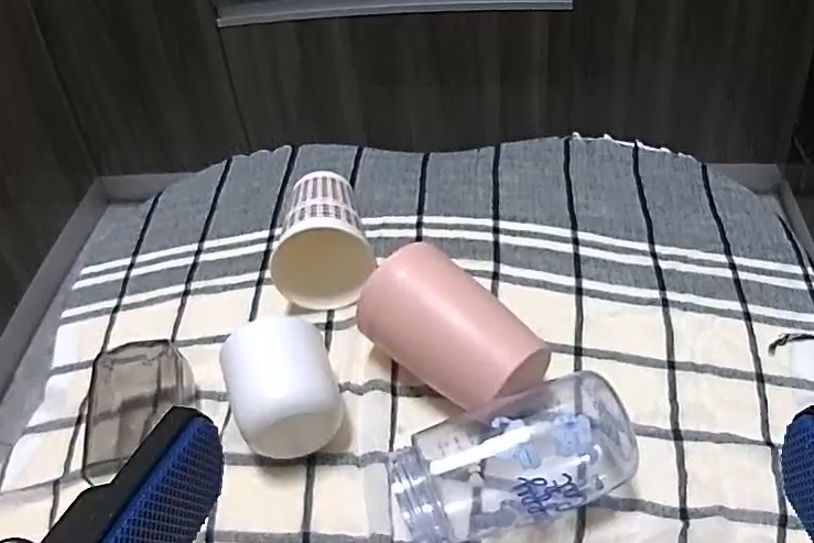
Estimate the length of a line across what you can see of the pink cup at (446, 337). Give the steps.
True span ≈ 6.6 cm
Edge pixels: (416, 375), (487, 289)
Apparent span = sqrt((487 - 416)^2 + (375 - 289)^2) = 112 px
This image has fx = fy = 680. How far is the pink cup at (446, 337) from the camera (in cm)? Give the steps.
Depth = focal length * true span / apparent span = 680 * 6.6 / 112 = 40.1 cm
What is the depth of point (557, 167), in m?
0.581
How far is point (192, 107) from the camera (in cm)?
114.3
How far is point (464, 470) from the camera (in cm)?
31.2
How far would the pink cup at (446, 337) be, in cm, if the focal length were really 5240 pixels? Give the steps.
Depth = focal length * true span / apparent span = 5240 * 6.6 / 112 = 308.8 cm
